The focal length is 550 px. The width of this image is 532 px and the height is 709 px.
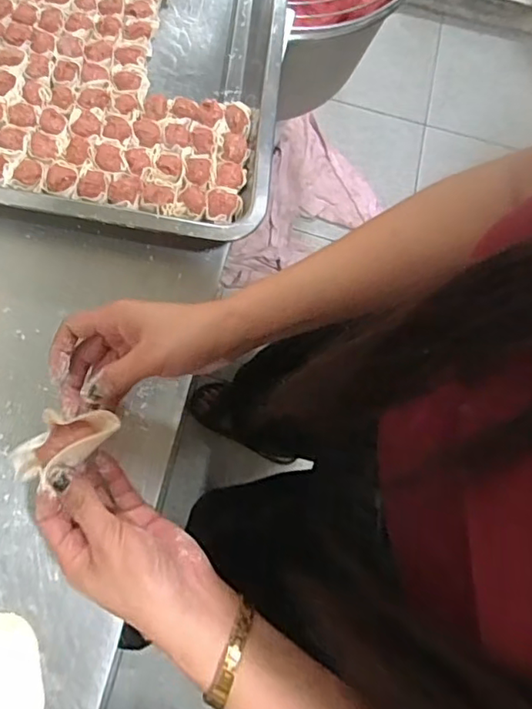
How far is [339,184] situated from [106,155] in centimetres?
104.9

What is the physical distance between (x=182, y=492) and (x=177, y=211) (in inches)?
34.89

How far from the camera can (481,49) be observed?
1552 mm

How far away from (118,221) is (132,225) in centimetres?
1.2

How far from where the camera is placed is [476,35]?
154.7cm

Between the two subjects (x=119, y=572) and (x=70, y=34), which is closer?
(x=119, y=572)

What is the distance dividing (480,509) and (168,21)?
508 mm

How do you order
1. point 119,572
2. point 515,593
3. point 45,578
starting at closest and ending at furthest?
point 515,593 < point 119,572 < point 45,578

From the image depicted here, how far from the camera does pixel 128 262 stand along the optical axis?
47.2 cm

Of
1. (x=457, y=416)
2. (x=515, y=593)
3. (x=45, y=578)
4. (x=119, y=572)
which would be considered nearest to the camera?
(x=515, y=593)

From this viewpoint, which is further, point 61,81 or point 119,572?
point 61,81

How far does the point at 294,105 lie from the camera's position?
100.8 cm

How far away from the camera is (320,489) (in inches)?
50.00

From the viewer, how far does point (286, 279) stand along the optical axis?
390 mm

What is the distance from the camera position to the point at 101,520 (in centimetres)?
37.1

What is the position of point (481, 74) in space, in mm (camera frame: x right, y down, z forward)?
(599, -806, 1544)

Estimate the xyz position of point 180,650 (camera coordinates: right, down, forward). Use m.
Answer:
(-0.056, 0.152, 0.365)

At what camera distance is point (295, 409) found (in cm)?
118.9

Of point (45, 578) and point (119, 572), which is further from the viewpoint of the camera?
point (45, 578)

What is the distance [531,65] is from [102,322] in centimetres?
167.3

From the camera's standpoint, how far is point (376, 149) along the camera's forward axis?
4.735ft

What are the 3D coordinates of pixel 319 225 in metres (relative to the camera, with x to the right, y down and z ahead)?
(0.125, -0.340, 1.395)

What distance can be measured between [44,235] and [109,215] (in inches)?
3.15
